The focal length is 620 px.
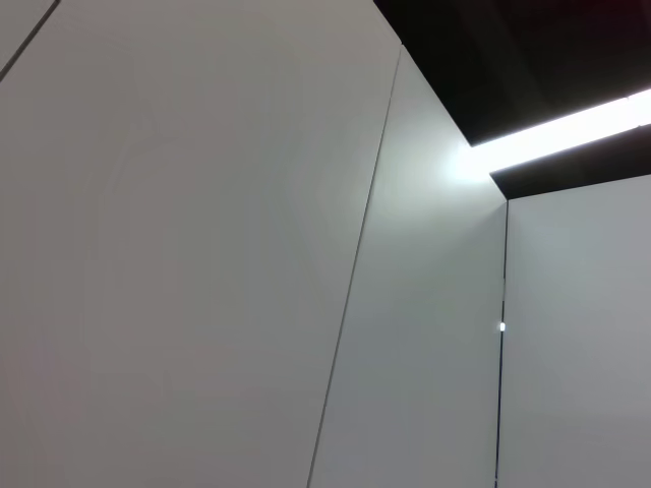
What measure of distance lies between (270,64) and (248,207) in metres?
0.171

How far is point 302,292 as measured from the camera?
1.999 feet

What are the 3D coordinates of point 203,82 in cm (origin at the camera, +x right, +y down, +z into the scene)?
(-10.4, -14.9, 56.4)

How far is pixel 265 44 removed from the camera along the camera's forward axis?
25.56 inches

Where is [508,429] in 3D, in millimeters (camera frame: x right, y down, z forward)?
(274, 265, 905)

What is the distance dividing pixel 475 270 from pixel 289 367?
486 mm

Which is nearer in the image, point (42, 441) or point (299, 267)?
point (42, 441)

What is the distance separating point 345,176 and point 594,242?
19.40 inches

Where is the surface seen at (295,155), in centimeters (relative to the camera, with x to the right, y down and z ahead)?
(-2.4, -9.6, 64.7)

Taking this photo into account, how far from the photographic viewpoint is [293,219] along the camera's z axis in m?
0.621

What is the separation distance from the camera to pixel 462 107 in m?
3.281

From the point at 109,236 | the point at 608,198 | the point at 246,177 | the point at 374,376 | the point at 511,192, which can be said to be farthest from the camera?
the point at 511,192

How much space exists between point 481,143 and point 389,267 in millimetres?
2471

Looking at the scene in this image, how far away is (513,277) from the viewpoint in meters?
1.051

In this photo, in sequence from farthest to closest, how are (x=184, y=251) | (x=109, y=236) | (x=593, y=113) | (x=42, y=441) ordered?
(x=593, y=113), (x=184, y=251), (x=109, y=236), (x=42, y=441)

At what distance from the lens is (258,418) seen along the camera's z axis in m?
0.528

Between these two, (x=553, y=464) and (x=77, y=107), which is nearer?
(x=77, y=107)

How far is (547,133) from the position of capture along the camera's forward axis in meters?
2.821

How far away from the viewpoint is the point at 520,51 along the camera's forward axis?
9.364ft

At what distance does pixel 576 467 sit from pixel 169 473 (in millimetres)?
591

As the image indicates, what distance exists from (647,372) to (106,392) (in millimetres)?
707

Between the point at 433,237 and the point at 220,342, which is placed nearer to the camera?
the point at 220,342

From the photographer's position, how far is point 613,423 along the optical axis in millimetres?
817
